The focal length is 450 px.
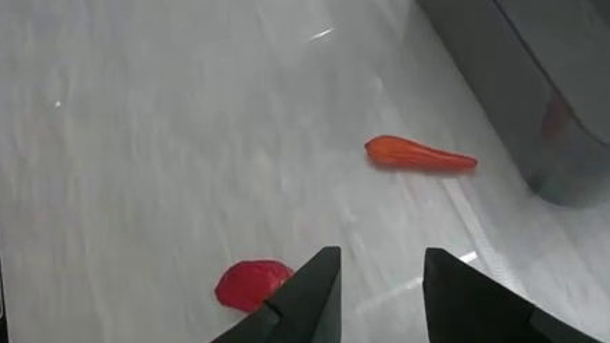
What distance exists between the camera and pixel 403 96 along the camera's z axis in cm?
25.5

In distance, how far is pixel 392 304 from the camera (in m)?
0.211

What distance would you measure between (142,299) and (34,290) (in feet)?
0.207

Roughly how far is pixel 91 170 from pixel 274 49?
0.131 metres

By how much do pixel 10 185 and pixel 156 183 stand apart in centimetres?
9.3

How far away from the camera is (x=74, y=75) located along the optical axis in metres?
0.310

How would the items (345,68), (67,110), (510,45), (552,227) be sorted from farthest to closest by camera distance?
1. (67,110)
2. (345,68)
3. (552,227)
4. (510,45)

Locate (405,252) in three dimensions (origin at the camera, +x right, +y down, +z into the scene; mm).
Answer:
(50, 40, 220)

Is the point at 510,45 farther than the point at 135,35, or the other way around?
the point at 135,35

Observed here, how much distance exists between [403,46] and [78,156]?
206mm

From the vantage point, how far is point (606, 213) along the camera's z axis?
0.207 m

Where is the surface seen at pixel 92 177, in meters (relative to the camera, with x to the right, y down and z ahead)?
(-0.124, 0.004, 0.275)

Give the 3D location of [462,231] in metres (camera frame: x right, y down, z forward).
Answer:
(0.079, 0.030, 0.218)

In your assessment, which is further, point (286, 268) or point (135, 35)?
point (135, 35)

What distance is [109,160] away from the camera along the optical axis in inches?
10.93

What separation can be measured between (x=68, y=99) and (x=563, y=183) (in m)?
0.292

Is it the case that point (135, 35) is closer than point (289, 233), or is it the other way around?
point (289, 233)

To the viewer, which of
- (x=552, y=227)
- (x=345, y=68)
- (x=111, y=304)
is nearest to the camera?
(x=552, y=227)

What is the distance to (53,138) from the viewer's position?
11.50 inches

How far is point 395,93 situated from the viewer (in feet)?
0.844

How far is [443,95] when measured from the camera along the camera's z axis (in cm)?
25.0

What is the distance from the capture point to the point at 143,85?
0.296m
